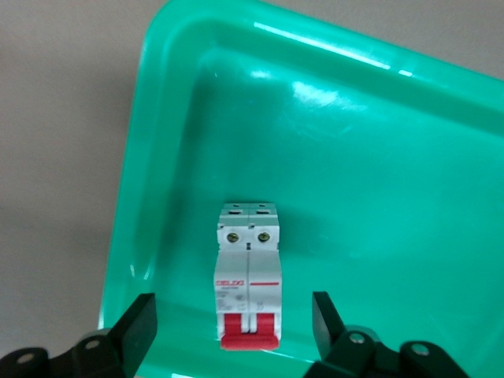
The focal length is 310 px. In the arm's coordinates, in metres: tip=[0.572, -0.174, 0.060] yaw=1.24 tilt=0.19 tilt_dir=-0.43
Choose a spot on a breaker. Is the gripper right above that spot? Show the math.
Breaker: at (248, 276)
Going straight down, the gripper lands at: (233, 301)
Error right in the picture ≈ 0.008 m
Error up in the picture ≈ 0.014 m
Picture right, in the arm's axes = (cos(yaw), sin(yaw)) = (cos(1.24), sin(1.24)) = (0.325, 0.946)
Picture up, in the arm's axes = (-sin(yaw), cos(yaw)) = (-0.946, 0.325)
Move = error right * picture right + error up * picture up = 0.008 * (0.325, 0.946) + 0.014 * (-0.946, 0.325) = (-0.011, 0.012) m
New position = tip + move = (0.572, -0.174) + (-0.011, 0.012) = (0.561, -0.162) m
Distance to move = sqrt((-0.011)^2 + 0.012^2) = 0.016 m
Lined up (within 0.02 m)? 0.016 < 0.02, so yes
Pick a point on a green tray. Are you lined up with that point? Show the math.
Green tray: at (393, 198)
Going straight down, the gripper lands at: (233, 301)
Error right in the picture ≈ 0.108 m
Error up in the picture ≈ 0.036 m
Picture right, in the arm's axes = (cos(yaw), sin(yaw)) = (cos(1.24), sin(1.24)) = (0.325, 0.946)
Picture up, in the arm's axes = (-sin(yaw), cos(yaw)) = (-0.946, 0.325)
Move = error right * picture right + error up * picture up = 0.108 * (0.325, 0.946) + 0.036 * (-0.946, 0.325) = (0.001, 0.114) m
New position = tip + move = (0.572, -0.174) + (0.001, 0.114) = (0.573, -0.060) m
Distance to move = sqrt(0.001^2 + 0.114^2) = 0.114 m
Lined up (within 0.02 m)? 0.114 >= 0.02, so no
